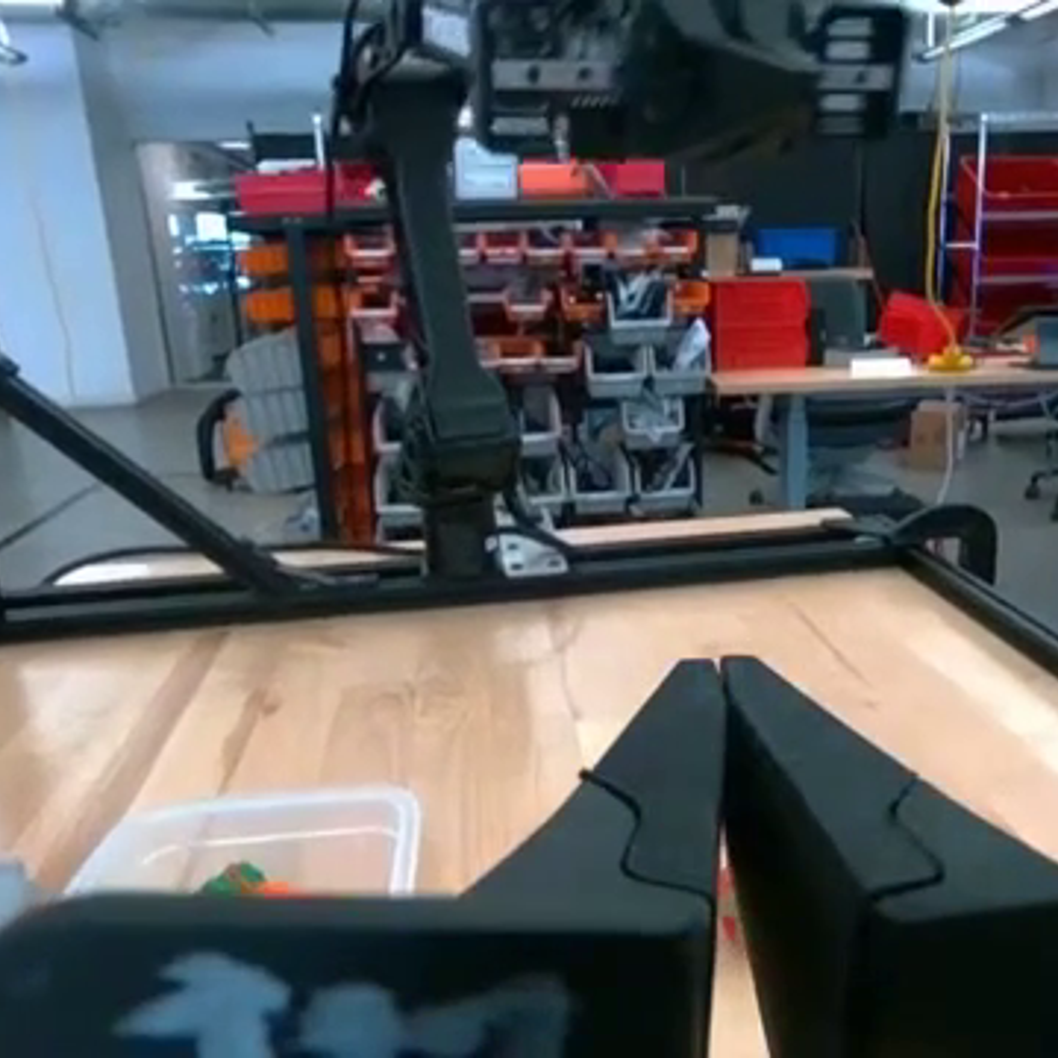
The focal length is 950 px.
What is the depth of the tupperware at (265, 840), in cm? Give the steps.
Real size ≈ 12.6 cm
Endpoints: (104, 840), (418, 840)
Size in pixels = 418 - 104 = 314 px
Depth = focal length · real size / size in pixels = 950 · 12.6 / 314 = 38.1 cm
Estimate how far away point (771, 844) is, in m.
0.079
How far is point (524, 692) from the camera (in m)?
0.605
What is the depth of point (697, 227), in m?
2.606
